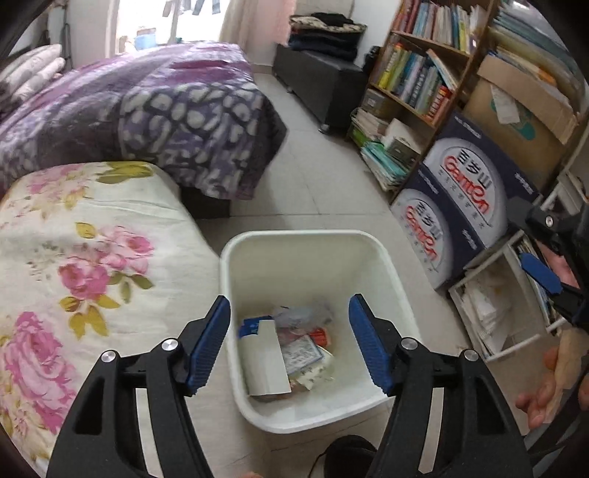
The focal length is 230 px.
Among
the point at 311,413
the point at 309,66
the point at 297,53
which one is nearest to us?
the point at 311,413

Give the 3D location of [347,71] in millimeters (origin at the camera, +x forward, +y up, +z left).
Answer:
(780, 774, -257)

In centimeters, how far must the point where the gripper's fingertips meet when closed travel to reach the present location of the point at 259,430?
13.8

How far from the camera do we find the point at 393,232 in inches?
29.39

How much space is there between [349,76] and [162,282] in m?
1.07

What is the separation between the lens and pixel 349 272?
351mm

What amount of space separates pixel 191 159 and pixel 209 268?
247mm

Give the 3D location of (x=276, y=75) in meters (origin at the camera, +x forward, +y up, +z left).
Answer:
(1.701, 1.583, 0.126)

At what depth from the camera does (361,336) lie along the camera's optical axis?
0.302 feet

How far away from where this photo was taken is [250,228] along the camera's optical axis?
0.61 m

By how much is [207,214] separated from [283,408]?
0.50 meters

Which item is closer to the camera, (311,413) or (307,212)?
(311,413)

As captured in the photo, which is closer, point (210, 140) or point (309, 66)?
point (210, 140)

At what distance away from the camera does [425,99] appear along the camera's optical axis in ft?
1.93

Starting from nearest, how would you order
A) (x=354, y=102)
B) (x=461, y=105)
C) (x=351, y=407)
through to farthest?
(x=351, y=407)
(x=461, y=105)
(x=354, y=102)

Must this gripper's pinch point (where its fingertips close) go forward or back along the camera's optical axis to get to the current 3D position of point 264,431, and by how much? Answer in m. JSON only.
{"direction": "forward", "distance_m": 0.020}

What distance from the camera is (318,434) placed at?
34.0 centimetres

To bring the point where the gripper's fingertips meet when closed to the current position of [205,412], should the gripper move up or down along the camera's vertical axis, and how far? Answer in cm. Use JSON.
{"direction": "down", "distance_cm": 11.5}

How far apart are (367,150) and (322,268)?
2.330 ft

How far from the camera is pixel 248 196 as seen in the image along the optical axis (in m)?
0.50

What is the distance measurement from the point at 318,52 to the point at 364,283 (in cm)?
154.5

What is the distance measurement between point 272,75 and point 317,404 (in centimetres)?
244.8

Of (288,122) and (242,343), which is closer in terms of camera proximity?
(242,343)

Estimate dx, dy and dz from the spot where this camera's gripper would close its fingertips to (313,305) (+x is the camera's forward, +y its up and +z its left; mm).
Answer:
(296, -86, -46)

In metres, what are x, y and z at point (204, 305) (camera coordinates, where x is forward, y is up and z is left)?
(0.210, -0.062, 0.085)

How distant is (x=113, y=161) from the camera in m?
0.33

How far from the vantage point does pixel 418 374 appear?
0.06 meters
